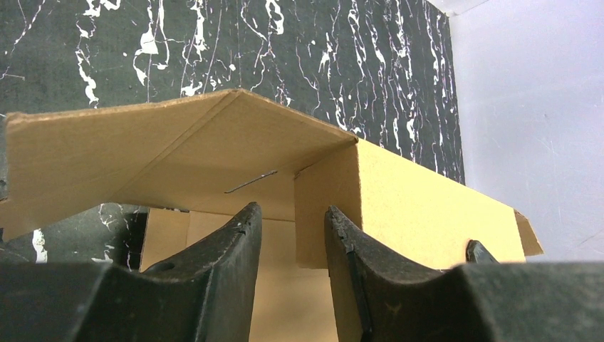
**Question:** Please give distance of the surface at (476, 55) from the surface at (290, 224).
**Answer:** 66.4 cm

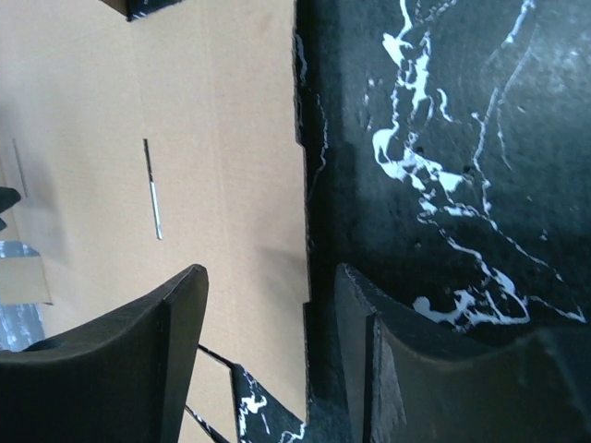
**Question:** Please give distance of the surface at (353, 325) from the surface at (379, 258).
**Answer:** 4.1 cm

